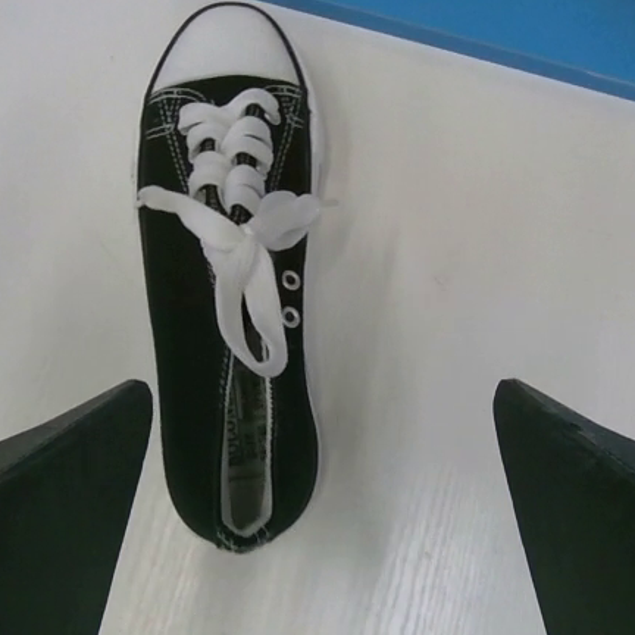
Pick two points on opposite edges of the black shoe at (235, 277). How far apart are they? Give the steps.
Physical size: about 6.6 cm
Edge pixels: (146, 277), (303, 277)
Size in the image = 303 - 146 = 157 px
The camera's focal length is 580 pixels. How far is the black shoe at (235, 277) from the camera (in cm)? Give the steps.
Depth = focal length * physical size / size in the image = 580 * 6.6 / 157 = 24.4 cm
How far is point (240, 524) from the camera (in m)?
0.189
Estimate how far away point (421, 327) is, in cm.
27.7
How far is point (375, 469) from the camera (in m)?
0.256
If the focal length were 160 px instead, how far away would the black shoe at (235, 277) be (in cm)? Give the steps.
Depth = focal length * physical size / size in the image = 160 * 6.6 / 157 = 6.7 cm
